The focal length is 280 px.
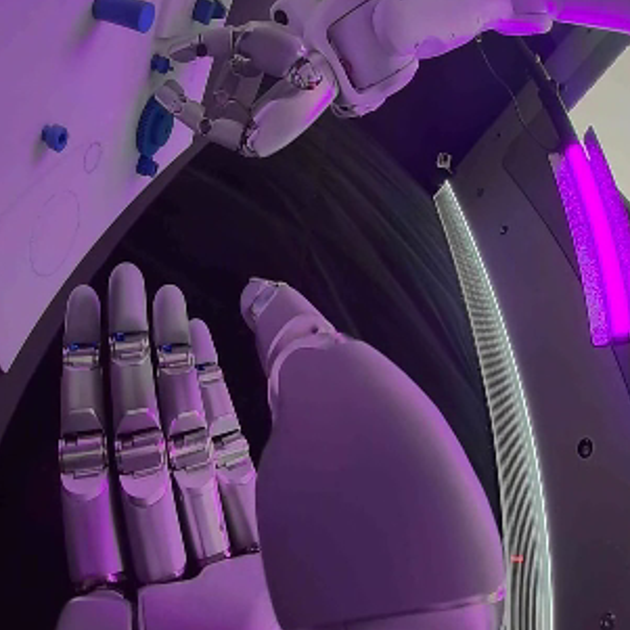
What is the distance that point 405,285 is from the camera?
4.946ft

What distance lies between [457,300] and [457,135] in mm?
1799

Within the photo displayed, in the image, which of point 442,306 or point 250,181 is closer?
point 250,181

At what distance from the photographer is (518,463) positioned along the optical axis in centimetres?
139.1

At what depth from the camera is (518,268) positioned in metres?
1.918

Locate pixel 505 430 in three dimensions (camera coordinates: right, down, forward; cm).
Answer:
(127.6, 54.0, 156.4)

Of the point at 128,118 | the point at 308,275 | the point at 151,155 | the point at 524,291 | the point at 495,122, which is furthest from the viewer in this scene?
the point at 495,122

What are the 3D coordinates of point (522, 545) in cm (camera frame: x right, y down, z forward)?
(125.4, 97.6, 115.4)

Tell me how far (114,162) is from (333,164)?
157.0 cm

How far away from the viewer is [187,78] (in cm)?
30.1

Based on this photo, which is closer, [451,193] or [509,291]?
[509,291]

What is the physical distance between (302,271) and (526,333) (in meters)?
1.691

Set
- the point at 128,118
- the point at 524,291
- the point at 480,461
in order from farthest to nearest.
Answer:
the point at 524,291 → the point at 480,461 → the point at 128,118

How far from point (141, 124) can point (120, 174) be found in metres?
0.049

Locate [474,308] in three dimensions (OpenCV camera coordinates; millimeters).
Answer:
(1346, -88, 2215)

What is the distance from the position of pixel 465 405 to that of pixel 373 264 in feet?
2.754

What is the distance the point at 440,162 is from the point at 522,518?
3.018 metres

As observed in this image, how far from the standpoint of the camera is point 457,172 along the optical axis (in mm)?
3074

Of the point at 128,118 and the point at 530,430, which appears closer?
the point at 128,118

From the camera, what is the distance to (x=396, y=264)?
1559 mm

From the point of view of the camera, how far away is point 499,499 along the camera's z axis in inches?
51.95

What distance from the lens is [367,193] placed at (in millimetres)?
1782

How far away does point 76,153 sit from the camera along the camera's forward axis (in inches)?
6.50
